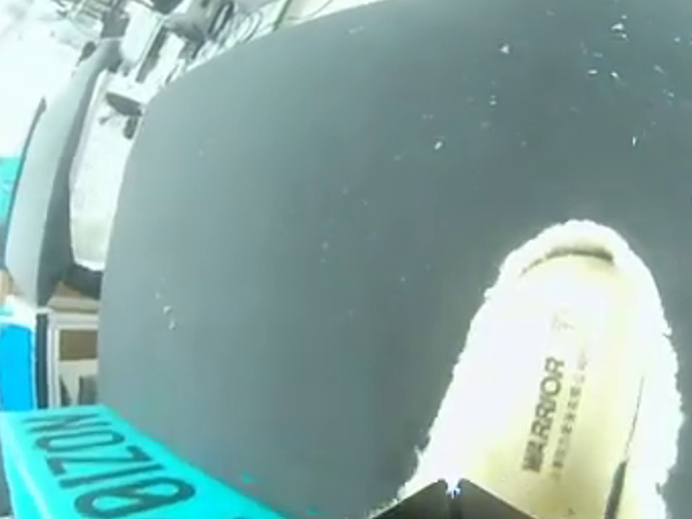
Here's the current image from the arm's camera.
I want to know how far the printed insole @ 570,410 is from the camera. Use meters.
0.119m
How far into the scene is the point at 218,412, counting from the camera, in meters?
0.314m
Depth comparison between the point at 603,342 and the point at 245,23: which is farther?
the point at 245,23
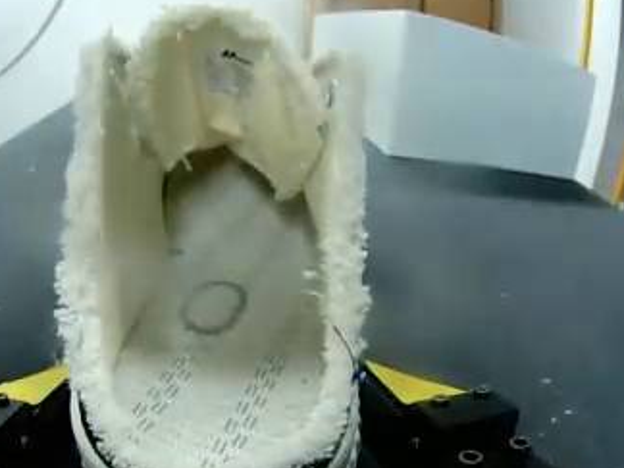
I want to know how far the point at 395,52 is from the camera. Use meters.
0.359m
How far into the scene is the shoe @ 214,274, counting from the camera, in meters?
0.160m
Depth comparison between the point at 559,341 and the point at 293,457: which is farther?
the point at 559,341
